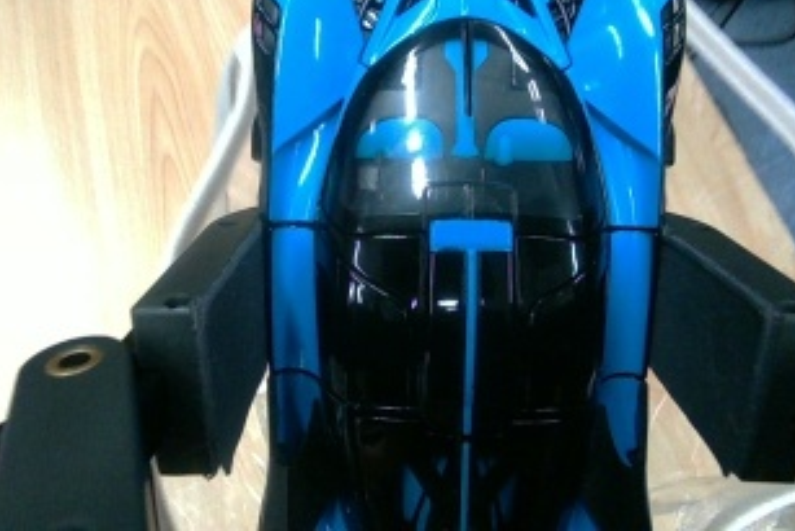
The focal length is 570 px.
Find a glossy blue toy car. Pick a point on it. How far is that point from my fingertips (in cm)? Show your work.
Where the fingertips would meet: pixel (442, 252), depth ≈ 11.2 cm
Glossy blue toy car: pixel (470, 32), depth ≈ 7.6 cm
Ahead = object depth - fingertip depth = 7.6 - 11.2 = -3.6 cm
Right of the fingertips ≈ 0.1 cm
Down from the fingertips ≈ -3.2 cm
Total distance = √(ahead² + right² + down²) = √((-3.6)² + 0.1² + (-3.2)²) = 4.8 cm
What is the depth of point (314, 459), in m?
0.078
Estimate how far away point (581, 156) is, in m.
0.076
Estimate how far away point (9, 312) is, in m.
0.317
